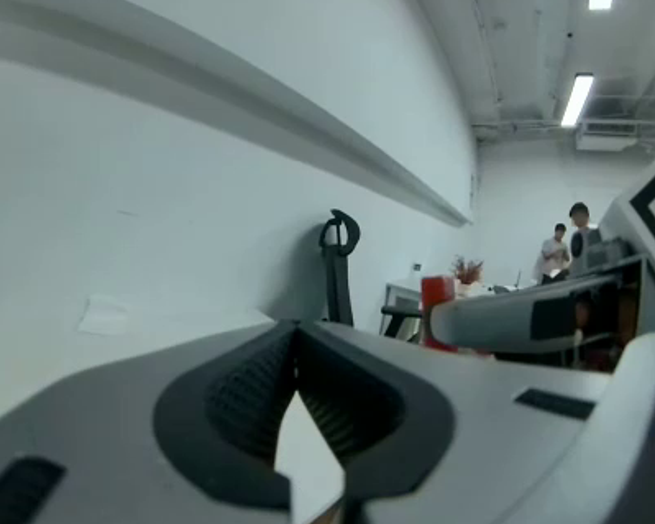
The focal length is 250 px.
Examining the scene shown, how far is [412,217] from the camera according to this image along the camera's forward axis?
1958 millimetres

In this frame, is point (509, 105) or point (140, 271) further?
point (509, 105)

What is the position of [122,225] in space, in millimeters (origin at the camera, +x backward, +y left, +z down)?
(-481, 494, -63)

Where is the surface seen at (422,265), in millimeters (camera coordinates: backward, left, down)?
(-2357, -909, 52)

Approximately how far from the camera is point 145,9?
24.4 centimetres

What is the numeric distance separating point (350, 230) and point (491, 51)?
3.026 m

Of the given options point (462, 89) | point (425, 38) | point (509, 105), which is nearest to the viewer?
point (425, 38)

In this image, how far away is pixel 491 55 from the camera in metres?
1.794

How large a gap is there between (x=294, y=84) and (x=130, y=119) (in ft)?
1.526

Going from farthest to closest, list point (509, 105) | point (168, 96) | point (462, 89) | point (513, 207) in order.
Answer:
point (513, 207)
point (509, 105)
point (462, 89)
point (168, 96)

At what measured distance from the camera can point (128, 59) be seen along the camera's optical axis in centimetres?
35.2

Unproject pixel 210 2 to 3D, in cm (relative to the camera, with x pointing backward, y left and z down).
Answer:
(-33.1, 26.4, -58.7)

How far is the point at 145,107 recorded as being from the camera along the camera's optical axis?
432 mm

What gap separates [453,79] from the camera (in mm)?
2317

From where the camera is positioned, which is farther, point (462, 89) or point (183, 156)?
point (462, 89)

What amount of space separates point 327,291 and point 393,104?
101.6 cm

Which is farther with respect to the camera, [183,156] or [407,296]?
[407,296]

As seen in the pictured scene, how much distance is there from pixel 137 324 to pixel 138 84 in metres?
0.614

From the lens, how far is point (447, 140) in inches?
82.50

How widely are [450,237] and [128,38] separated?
11.991ft

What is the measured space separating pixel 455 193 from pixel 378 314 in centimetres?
174.4

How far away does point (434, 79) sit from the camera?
5.508 ft

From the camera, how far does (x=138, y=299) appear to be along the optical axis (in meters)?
0.557
